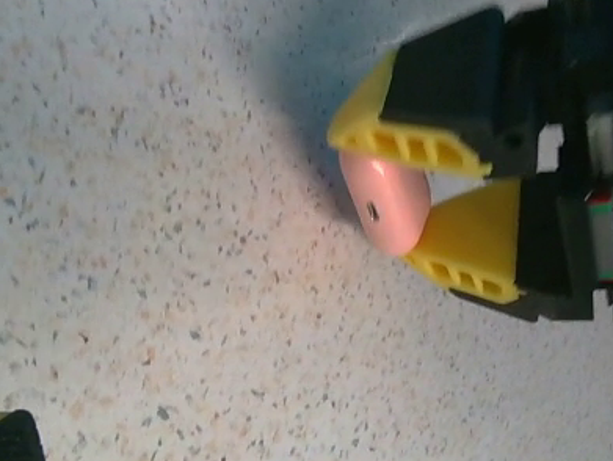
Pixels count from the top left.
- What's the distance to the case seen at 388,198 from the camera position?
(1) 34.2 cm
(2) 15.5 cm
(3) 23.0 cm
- (3)
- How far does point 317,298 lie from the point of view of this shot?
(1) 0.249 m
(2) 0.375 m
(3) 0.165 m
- (1)
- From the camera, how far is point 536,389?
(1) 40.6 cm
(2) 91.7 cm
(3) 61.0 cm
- (1)
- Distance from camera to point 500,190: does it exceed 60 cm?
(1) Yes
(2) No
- (2)
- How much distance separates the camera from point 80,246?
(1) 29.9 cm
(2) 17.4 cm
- (2)
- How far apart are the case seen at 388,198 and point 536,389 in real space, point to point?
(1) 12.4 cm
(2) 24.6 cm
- (2)
